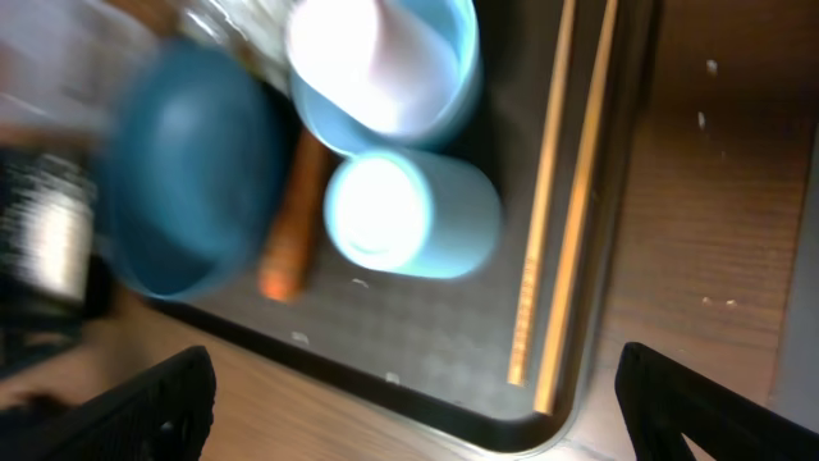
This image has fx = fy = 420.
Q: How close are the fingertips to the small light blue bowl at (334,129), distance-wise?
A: 0.195 m
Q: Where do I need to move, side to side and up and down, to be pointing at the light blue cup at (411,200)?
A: right: 0.002 m / up: 0.006 m
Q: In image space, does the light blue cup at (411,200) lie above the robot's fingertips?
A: yes
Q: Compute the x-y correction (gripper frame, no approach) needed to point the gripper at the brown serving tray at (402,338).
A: left: 0.003 m / down: 0.108 m
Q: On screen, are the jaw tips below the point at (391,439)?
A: no
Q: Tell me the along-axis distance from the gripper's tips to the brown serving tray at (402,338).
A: 0.147 m
